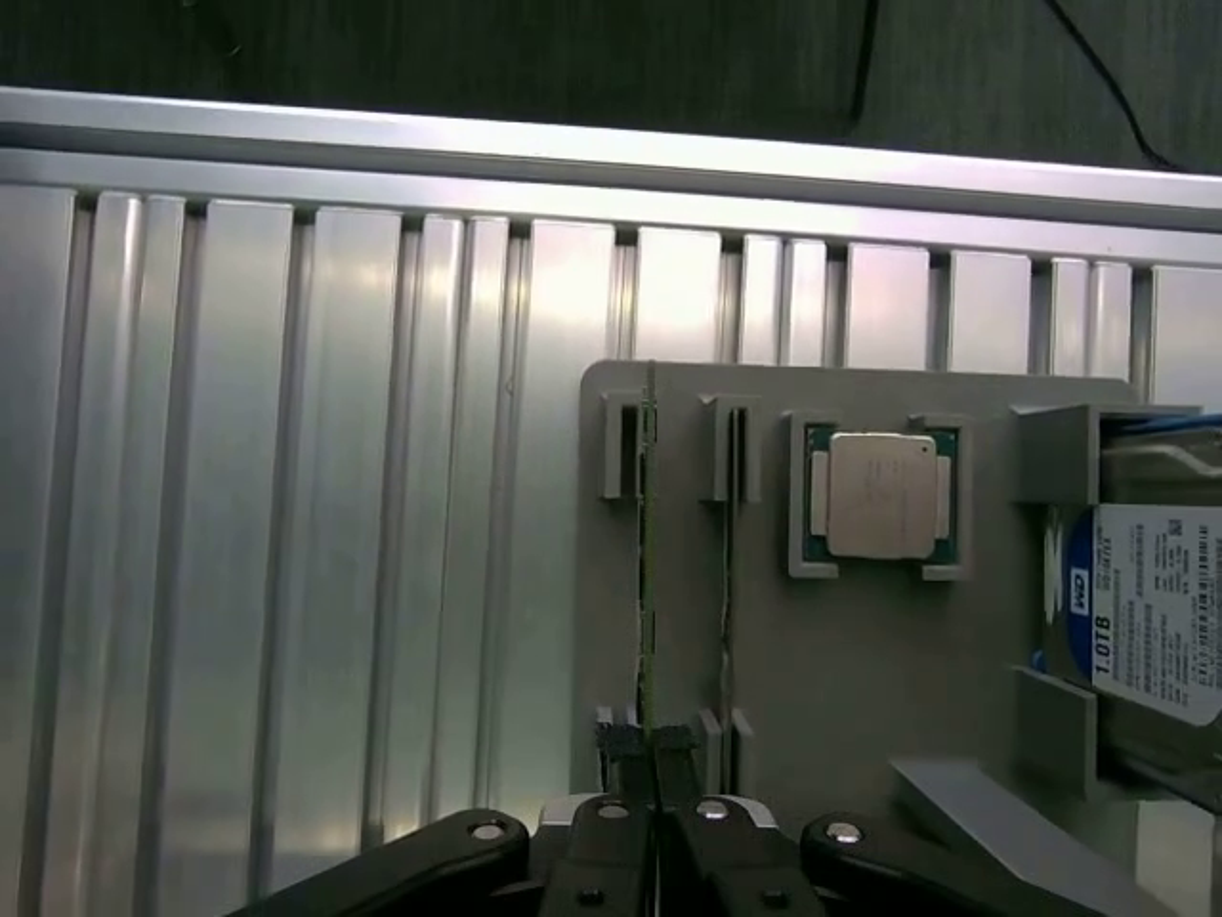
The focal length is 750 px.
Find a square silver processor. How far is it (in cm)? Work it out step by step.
Position in the image: (881, 472)
Edges: (883, 434), (883, 558)
Span in the image = 558 - 434 = 124 px
Physical span ≈ 4.3 cm
Depth = focal length · physical span / span in the image = 750 · 4.3 / 124 = 26.0 cm
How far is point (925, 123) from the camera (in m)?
1.17
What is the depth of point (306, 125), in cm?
27.6
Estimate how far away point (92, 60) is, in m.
1.10
